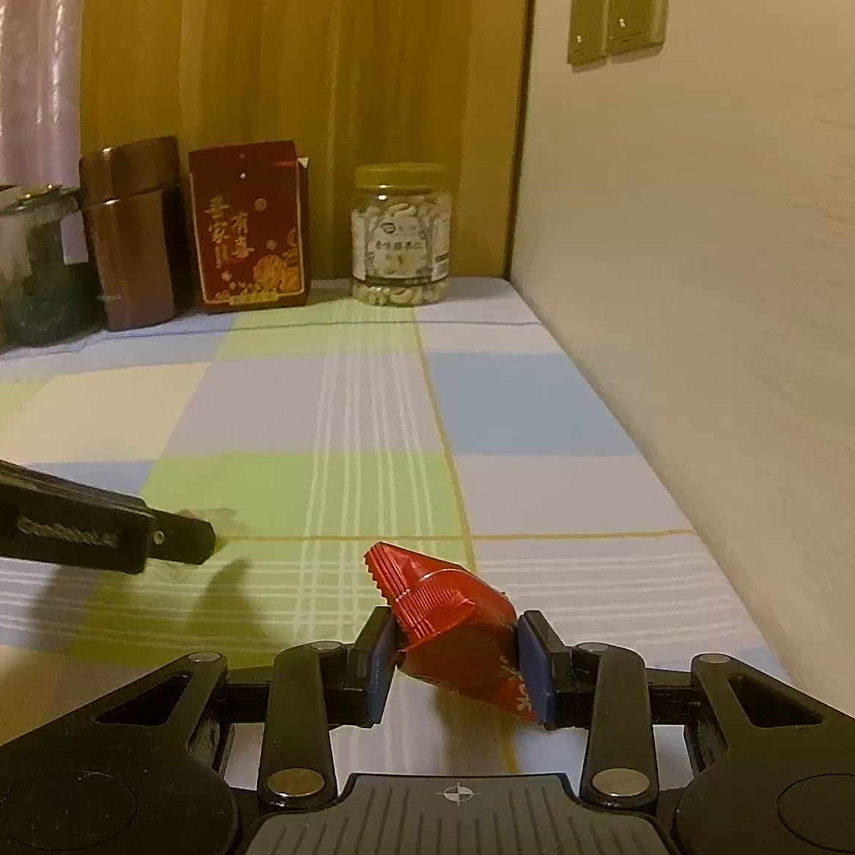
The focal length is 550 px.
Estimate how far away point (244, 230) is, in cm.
45.8
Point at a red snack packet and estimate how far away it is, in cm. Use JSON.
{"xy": [452, 630], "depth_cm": 12.5}
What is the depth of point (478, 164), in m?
0.538
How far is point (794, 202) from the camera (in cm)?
17.3
